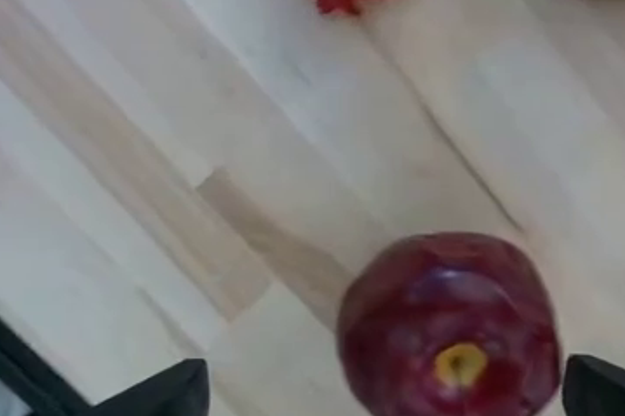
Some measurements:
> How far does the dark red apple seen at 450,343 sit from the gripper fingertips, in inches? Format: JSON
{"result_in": 1.7}
